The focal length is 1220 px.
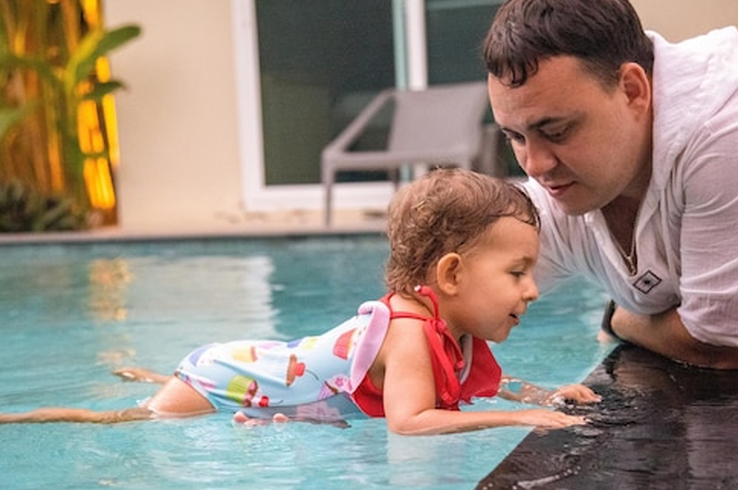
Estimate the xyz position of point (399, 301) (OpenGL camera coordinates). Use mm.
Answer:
(71, -131, -2836)

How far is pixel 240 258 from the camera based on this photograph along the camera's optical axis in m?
8.34

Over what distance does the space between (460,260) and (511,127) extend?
1.40 ft

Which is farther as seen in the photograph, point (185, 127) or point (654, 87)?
point (185, 127)

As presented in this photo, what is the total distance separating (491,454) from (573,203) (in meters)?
0.56

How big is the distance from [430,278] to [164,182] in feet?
29.7

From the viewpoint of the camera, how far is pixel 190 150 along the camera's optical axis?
37.7 ft

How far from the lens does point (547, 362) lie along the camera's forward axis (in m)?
3.96

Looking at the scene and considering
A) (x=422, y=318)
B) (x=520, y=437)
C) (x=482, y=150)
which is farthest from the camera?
(x=482, y=150)

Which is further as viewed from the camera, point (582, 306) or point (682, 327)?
point (582, 306)

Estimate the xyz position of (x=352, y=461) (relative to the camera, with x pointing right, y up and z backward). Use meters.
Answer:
(-0.03, -0.45, -2.52)

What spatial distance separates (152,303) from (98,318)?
52cm

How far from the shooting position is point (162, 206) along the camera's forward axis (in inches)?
457

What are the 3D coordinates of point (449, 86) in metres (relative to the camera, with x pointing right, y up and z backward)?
(0.69, 1.35, -10.40)

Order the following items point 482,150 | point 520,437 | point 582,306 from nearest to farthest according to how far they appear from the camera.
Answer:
point 520,437 → point 582,306 → point 482,150

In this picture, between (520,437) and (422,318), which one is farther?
(422,318)

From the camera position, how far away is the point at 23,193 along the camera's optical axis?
10871 millimetres

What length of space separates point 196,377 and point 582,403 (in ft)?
3.55

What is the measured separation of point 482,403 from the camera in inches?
122

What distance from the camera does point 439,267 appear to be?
278 centimetres

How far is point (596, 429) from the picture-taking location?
230cm

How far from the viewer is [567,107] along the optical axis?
7.69ft

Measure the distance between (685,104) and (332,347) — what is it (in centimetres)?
103
